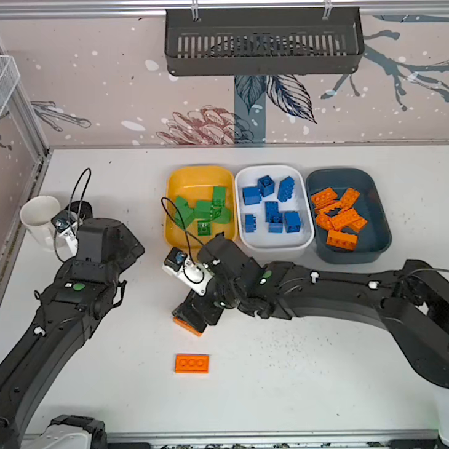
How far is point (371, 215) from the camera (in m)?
1.075
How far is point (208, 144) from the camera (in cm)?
127.9
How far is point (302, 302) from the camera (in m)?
0.621
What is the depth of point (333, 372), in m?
0.854
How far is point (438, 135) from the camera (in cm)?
125.4
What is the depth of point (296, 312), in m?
0.647
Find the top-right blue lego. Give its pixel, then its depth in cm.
(293, 221), 105.2 cm
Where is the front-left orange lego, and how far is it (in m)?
(185, 362), 0.854 m
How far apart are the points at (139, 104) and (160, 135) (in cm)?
11.4
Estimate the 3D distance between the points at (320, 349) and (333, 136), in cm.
60.1
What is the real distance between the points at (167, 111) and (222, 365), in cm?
65.4
